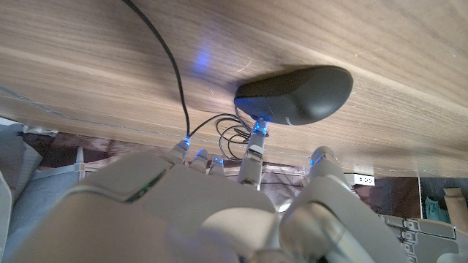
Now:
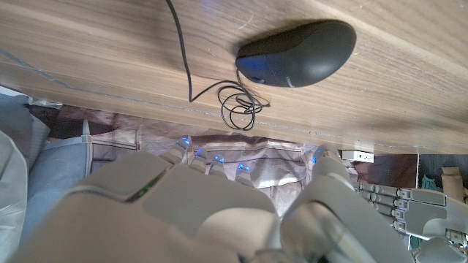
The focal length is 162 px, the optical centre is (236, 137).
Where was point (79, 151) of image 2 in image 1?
[70, 180]
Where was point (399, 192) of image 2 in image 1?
[406, 223]
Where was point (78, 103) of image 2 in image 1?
[74, 130]
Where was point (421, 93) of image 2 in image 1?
[418, 126]
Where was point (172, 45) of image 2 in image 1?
[171, 84]
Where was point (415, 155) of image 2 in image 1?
[416, 178]
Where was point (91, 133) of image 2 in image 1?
[85, 160]
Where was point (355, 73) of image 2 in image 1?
[352, 109]
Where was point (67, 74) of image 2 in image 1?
[65, 107]
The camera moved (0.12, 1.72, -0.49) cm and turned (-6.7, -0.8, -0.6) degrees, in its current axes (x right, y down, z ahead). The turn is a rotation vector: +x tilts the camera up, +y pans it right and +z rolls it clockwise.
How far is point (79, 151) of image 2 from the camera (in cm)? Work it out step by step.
Same point in image 1: (70, 180)
Lens distortion: small
With the camera's turn undone = (70, 180) rotated by (6.7, 0.8, 0.6) degrees = (78, 158)
Shift in y = 158 - 151 = 7 px, too small to triangulate
Estimated depth ≈ 55.2 cm
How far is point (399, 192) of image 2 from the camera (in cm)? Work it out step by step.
Same point in image 1: (406, 223)
Lens distortion: small, but non-square pixels can throw off triangulation
Estimated depth ≈ 35.5 cm
